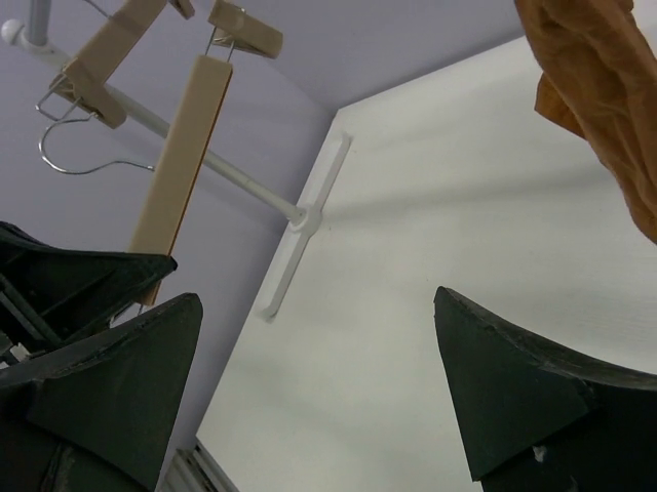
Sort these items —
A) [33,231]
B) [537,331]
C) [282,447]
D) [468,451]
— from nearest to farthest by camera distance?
[468,451], [537,331], [282,447], [33,231]

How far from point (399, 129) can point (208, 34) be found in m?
0.404

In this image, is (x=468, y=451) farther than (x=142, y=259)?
No

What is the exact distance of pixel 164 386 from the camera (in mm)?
117

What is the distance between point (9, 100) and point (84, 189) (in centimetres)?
15.1

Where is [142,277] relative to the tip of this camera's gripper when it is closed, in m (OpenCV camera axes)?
(-0.121, 0.000, 0.123)

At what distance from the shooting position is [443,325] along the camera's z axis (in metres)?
0.138

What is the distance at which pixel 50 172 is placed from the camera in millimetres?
606

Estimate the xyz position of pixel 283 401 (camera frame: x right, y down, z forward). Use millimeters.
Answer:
(-65, 214, 568)

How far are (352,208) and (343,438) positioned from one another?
0.343 meters

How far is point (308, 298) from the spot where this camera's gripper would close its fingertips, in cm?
49.1

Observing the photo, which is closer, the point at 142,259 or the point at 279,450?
the point at 142,259

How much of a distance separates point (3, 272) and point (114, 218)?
0.450 m

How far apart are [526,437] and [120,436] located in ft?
0.292

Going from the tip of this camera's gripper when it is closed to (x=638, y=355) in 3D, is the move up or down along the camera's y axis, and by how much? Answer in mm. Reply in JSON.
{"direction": "down", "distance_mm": 58}

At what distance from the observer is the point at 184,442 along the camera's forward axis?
73.1 cm

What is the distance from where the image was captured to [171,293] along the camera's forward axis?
2.349 ft

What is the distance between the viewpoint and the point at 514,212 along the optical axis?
42.5 centimetres

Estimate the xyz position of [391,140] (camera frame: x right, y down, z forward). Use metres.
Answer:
(0.100, -0.176, 0.660)

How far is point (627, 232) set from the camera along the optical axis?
1.095 feet

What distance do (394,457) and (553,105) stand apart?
0.342m

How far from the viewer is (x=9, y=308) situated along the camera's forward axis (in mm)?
236

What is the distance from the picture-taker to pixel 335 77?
782 millimetres

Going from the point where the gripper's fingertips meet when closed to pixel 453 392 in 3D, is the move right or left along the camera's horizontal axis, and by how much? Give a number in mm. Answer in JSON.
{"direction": "right", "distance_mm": 44}

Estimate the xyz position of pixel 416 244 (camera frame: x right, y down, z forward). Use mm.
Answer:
(108, -6, 513)

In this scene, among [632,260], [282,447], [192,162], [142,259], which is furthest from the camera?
[282,447]

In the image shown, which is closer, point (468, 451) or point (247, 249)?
point (468, 451)
